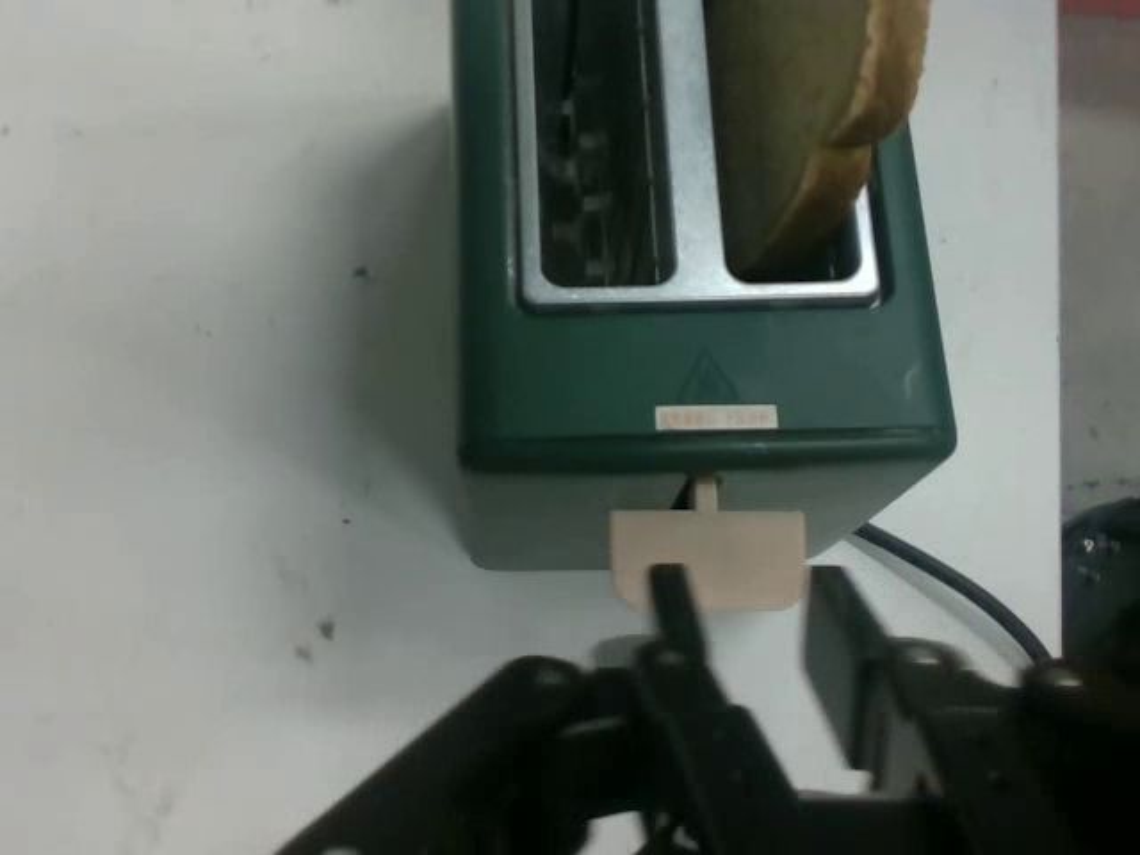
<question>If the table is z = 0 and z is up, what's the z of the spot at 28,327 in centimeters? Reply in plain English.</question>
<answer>It's 0.0 cm up.</answer>
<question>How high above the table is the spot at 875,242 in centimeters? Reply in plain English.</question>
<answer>Its height is 15.4 cm.</answer>
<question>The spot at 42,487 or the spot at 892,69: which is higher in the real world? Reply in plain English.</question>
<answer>It's the spot at 892,69.</answer>
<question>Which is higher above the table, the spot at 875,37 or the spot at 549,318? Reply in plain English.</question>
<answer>It's the spot at 875,37.</answer>
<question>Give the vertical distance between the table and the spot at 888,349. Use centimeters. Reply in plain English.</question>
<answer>It's 15.7 cm up.</answer>
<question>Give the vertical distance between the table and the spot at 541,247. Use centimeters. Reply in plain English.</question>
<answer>Its height is 15.7 cm.</answer>
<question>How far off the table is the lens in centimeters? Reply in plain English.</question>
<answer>It's 41.0 cm up.</answer>
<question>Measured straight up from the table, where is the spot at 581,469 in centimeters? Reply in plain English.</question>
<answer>Its height is 15.2 cm.</answer>
